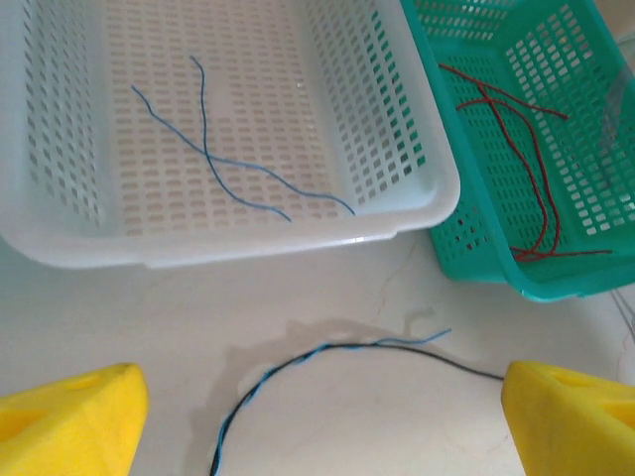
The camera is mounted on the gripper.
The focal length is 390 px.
Approach-axis distance from fingertips to the white basket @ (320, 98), please. [inches] No need to be exact. Spell it out. thirteen inches
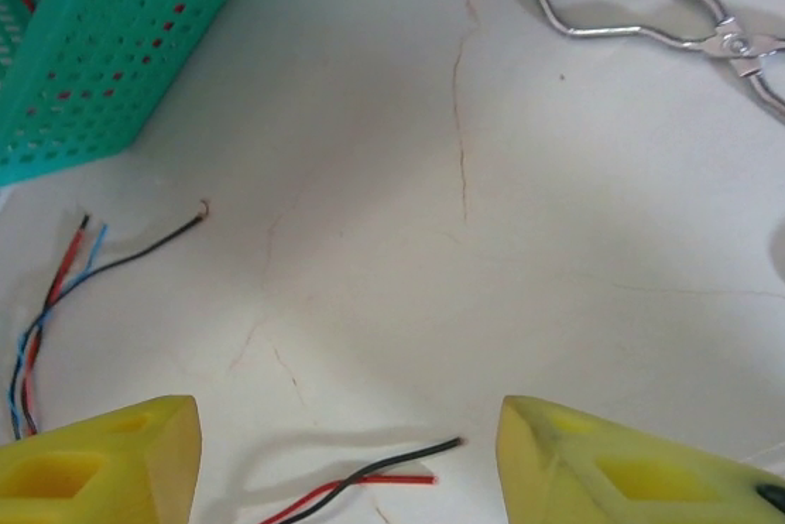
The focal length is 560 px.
Approach-axis distance from fingertips to the teal basket @ (10, 95), please. [inches] No need to be exact. Spell it out. six inches
